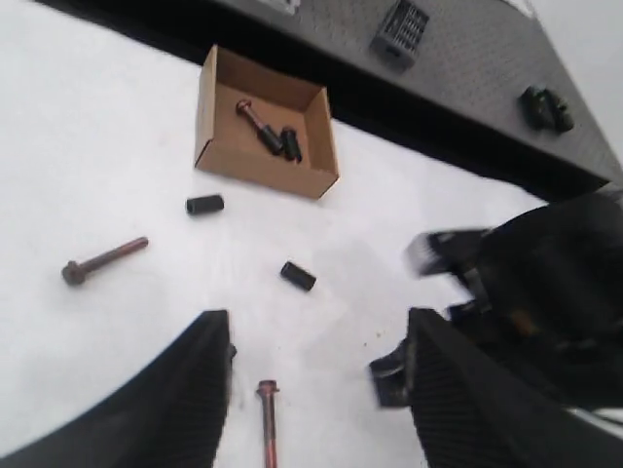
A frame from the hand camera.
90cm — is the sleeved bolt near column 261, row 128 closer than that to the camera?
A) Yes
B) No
A
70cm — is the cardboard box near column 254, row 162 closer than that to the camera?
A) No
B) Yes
B
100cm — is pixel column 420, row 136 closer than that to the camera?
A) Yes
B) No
A
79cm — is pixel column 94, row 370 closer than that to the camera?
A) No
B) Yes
B
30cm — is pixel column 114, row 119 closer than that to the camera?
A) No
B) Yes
A
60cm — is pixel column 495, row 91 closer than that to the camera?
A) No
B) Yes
A
